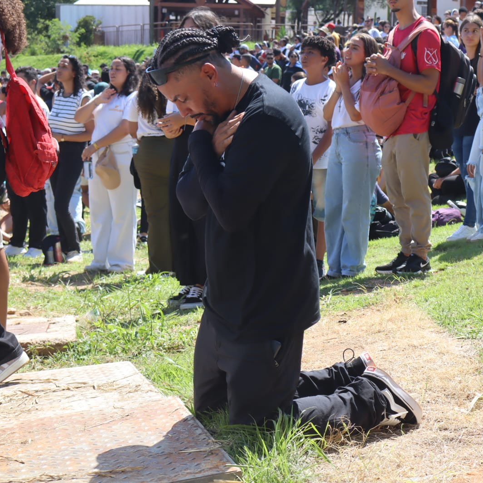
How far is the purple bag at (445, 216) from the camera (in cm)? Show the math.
Edges: (432, 220), (462, 215)
True size ≈ 38.5 cm
Size in the image = √((462 - 432)² + (220 - 215)²) = 30 px
Focal length ≈ 720 px
Distance = focal length · true size / size in the image = 720 · 38.5 / 30 = 924.0 cm
